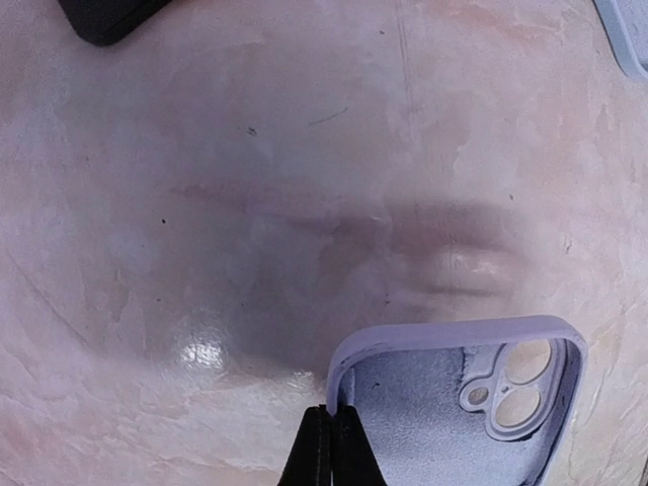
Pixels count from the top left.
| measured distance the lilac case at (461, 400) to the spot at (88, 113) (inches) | 5.8 |
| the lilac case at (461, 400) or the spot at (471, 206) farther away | spot at (471, 206) |
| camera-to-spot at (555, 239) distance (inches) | 4.7 |
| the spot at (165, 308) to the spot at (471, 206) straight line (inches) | 4.2 |
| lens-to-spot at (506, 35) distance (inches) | 4.1 |
